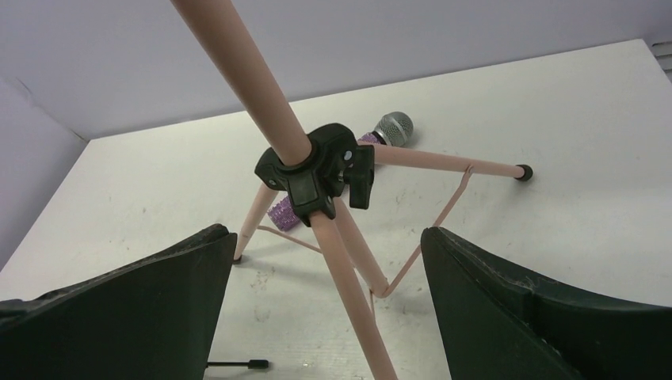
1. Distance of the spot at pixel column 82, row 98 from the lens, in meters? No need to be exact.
The spot at pixel column 82, row 98 sits about 0.74 meters away.
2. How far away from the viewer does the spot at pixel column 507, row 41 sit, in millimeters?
It's about 510 millimeters away.
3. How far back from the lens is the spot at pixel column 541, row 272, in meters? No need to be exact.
Depth: 0.35 meters.
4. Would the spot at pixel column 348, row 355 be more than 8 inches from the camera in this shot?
Yes.
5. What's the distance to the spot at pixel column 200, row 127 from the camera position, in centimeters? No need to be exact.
It's 71 centimeters away.
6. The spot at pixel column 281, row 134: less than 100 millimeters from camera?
No.
